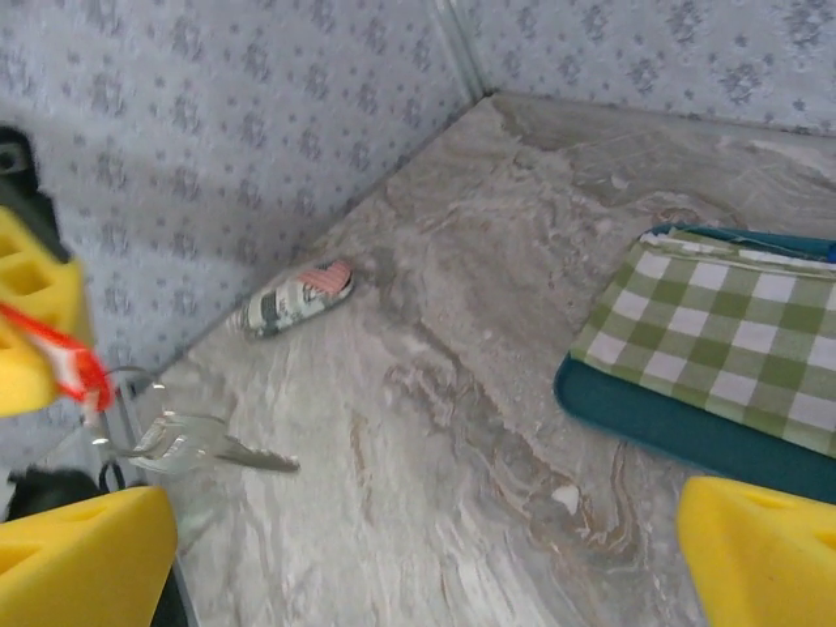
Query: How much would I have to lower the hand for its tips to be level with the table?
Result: ~29.5 centimeters
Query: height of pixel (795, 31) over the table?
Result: ~8.9 centimeters
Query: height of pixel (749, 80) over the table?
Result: ~4.0 centimeters
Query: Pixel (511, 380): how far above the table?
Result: ~0.0 centimeters
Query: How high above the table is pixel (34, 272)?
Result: ~33.6 centimeters
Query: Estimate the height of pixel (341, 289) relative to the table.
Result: ~2.3 centimeters
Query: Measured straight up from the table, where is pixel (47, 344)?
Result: ~32.8 centimeters
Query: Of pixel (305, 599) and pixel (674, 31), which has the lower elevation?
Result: Pixel (305, 599)
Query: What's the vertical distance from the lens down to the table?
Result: ~38.0 centimeters
